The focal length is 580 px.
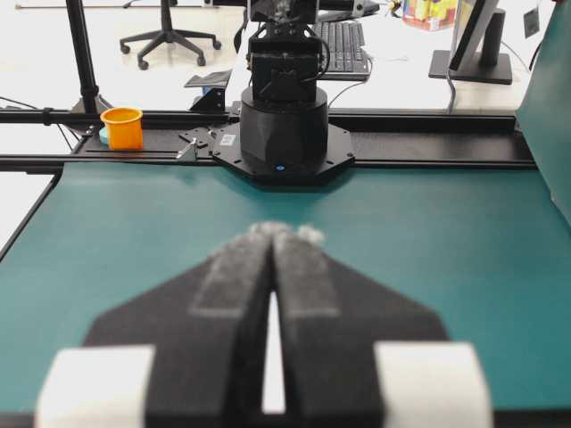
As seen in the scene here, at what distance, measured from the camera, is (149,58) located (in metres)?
3.322

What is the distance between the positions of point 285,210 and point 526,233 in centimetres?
29.1

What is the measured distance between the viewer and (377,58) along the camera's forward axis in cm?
132.4

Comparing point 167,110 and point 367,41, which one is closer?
point 167,110

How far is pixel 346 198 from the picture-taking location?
755 millimetres

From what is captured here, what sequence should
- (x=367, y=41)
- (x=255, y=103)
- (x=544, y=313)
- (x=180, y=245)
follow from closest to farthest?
(x=544, y=313) → (x=180, y=245) → (x=255, y=103) → (x=367, y=41)

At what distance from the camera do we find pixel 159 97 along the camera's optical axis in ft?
8.925

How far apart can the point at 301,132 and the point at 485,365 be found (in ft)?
1.245

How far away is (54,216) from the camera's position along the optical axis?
0.708 metres

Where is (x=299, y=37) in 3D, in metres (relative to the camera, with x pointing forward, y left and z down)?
(0.709, -0.021, -0.226)

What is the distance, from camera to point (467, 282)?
61.3cm

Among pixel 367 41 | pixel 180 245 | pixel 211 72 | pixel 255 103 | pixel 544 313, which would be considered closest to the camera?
pixel 544 313

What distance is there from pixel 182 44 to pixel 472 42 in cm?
272.1

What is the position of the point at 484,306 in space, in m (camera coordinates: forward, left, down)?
(0.579, -0.202, 0.084)

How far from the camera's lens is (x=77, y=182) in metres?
0.779

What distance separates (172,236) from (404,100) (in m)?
0.605

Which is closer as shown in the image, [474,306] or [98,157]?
[474,306]

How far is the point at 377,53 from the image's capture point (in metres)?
1.358

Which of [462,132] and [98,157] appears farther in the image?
[462,132]

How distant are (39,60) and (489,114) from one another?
280.1 centimetres

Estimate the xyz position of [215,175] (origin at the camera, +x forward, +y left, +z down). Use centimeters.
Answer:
(80.0, 9.2, -6.5)

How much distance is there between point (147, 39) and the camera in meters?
3.518

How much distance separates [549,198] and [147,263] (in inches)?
20.54
